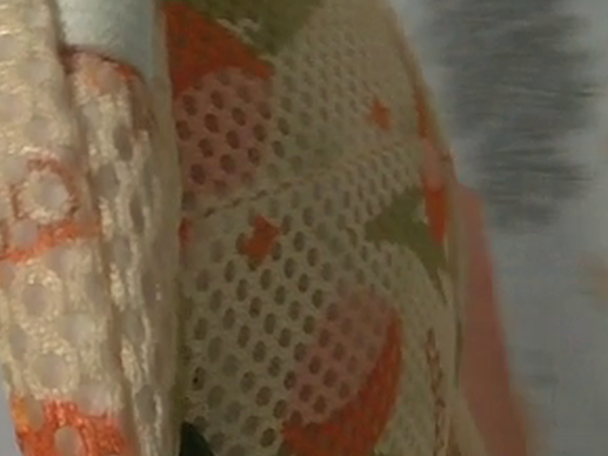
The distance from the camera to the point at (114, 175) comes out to 7cm.
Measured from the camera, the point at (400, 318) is 10cm away.
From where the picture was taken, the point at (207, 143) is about 9cm away.
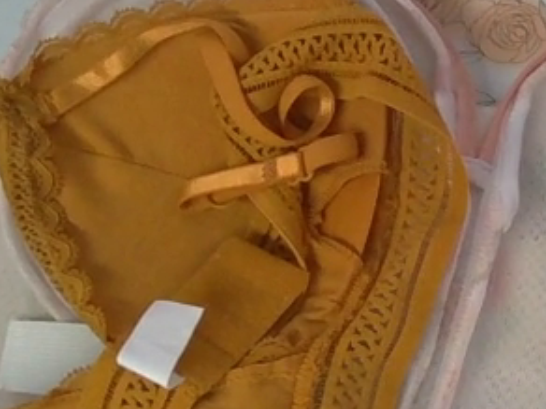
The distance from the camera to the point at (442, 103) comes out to 25cm.
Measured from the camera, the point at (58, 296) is 28cm away.
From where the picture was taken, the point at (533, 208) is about 26cm away.
